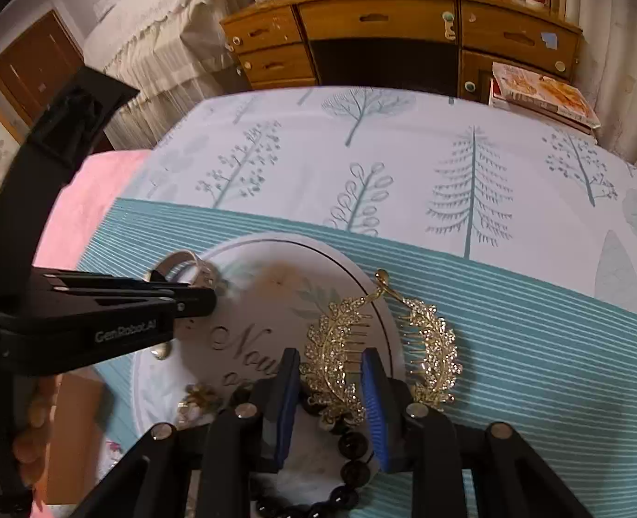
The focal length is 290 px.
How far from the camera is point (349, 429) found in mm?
123

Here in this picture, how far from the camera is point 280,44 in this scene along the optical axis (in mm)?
803

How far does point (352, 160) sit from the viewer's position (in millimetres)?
228

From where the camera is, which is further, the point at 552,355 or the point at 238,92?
the point at 238,92

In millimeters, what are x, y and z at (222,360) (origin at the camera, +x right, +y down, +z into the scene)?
(-63, 65, 170)

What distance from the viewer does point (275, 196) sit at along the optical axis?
22.9cm

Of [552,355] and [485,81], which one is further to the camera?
[485,81]

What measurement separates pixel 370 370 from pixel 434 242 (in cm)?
10.6

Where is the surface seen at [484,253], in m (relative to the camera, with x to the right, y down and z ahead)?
(0.105, -0.005, 0.159)

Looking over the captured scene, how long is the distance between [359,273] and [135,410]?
20.3 centimetres

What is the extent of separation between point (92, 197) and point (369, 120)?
86.6cm

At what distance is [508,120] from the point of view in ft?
0.705

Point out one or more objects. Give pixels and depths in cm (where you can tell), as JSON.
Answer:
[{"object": "wooden desk", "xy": [376, 23]}, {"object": "black bead bracelet", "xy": [324, 511]}, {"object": "gold leaf hair comb", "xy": [336, 348], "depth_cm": 13.8}]

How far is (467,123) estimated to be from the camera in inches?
8.76

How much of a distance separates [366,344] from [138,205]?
0.313m

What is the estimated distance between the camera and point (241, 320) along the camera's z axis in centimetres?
18.1

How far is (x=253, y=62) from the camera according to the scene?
2.989ft

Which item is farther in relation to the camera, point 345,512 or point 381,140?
point 381,140
